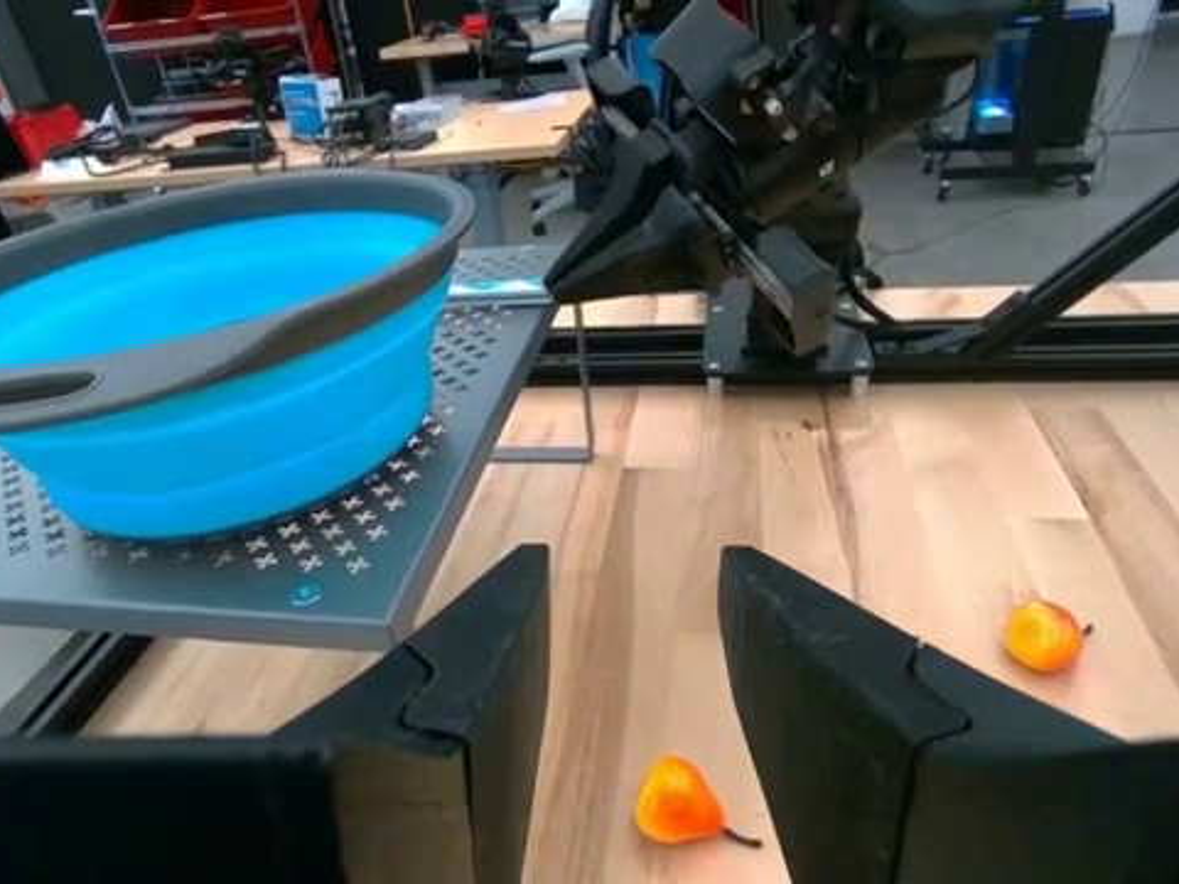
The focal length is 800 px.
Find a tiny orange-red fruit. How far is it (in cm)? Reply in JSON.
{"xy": [1042, 637], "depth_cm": 36.1}
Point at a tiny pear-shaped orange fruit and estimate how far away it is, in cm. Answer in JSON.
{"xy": [676, 806], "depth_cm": 30.9}
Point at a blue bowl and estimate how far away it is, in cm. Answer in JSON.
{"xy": [180, 354], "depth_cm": 18.7}
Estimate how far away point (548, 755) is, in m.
0.361
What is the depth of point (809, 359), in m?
0.606
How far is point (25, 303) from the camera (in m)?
0.302
